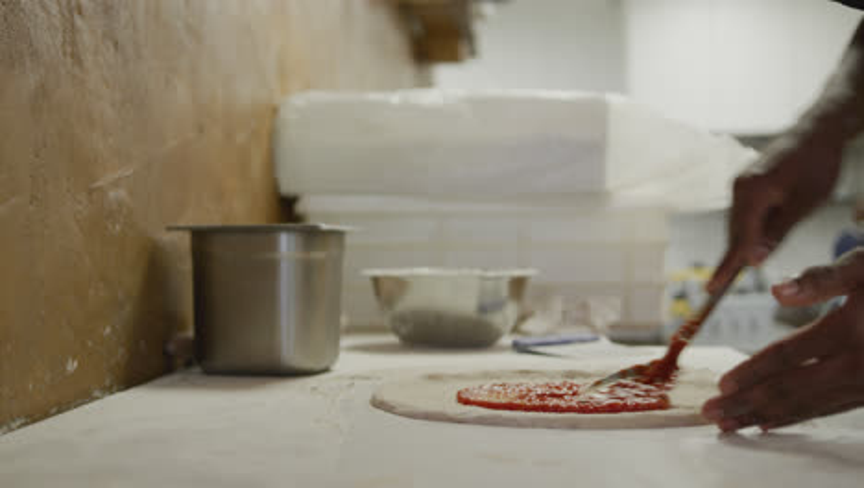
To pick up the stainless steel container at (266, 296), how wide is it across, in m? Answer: Maybe 0.189 m.
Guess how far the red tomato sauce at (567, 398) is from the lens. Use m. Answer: Maybe 1.143 m.
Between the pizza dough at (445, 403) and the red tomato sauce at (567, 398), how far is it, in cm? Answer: About 10.6 cm apart.
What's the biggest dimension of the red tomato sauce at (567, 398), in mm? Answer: Probably 181 mm.
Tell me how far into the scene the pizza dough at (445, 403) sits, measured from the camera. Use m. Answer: Somewhere near 1.137 m.
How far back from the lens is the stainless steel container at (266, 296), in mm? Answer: Maybe 1295 mm.
